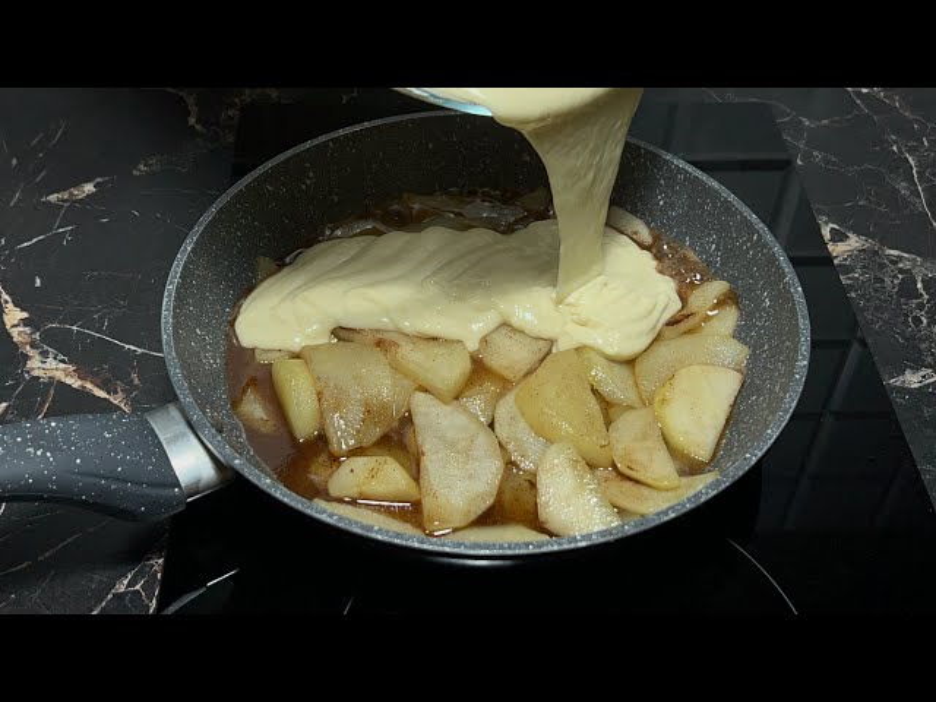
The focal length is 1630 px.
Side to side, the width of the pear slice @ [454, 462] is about 0.03 meters.
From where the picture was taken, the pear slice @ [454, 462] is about 0.65 meters away.
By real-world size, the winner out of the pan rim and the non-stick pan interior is the non-stick pan interior.
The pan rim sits 0.58 meters from the camera.
